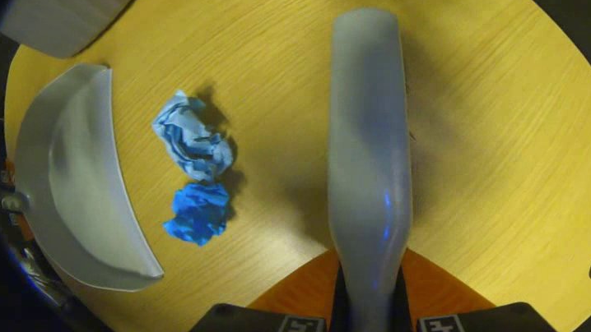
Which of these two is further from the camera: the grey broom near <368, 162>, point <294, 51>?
Point <294, 51>.
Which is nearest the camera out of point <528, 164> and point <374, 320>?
Point <374, 320>.
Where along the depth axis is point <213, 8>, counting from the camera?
164 mm.
